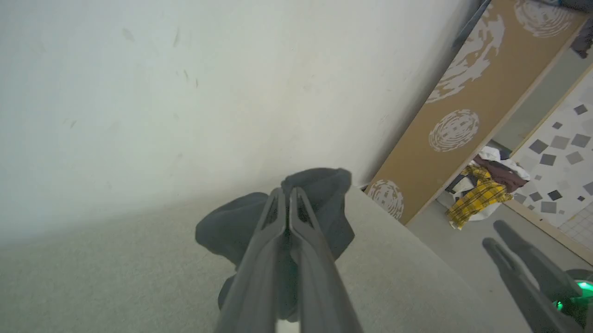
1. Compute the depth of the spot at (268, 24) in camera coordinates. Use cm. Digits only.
38.1
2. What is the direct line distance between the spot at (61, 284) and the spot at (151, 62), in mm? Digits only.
311
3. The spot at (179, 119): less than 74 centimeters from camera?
yes
